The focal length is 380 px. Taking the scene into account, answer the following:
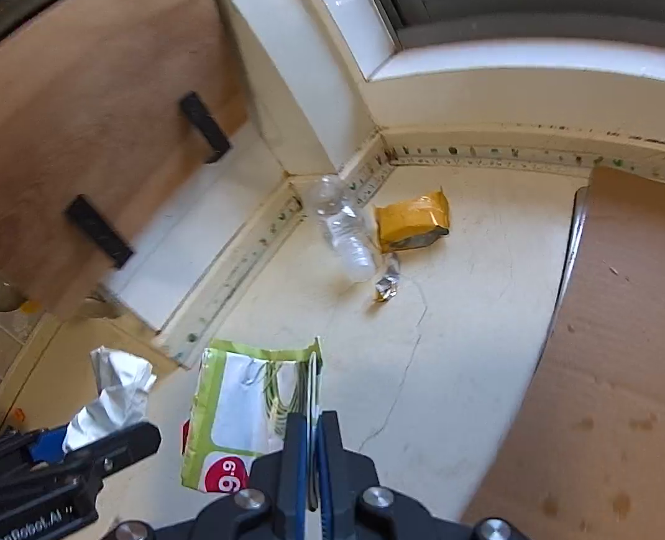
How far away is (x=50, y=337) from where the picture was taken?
664 millimetres

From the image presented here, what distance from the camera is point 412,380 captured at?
0.895ft

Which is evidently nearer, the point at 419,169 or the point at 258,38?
the point at 258,38

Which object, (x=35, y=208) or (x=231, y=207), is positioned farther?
(x=231, y=207)

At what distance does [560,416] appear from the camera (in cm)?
19.6

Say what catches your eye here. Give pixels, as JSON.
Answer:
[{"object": "brown cardboard sheet", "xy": [638, 368]}]

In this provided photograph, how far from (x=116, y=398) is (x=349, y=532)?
14.4cm

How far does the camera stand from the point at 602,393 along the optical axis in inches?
7.53

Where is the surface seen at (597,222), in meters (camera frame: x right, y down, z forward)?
(0.238, -0.052, 0.280)

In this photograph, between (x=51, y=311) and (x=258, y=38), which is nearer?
(x=51, y=311)

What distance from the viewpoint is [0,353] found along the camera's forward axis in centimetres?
57.5

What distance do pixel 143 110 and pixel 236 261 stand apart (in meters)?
0.216

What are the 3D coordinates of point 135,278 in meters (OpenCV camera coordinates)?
(-0.206, 0.004, 0.362)

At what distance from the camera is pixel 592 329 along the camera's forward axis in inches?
8.79

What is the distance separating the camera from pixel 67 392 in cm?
48.8

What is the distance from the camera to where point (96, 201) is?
10.89 inches

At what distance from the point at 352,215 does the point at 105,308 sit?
33.0 centimetres

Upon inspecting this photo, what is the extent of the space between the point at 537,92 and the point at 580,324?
248 millimetres
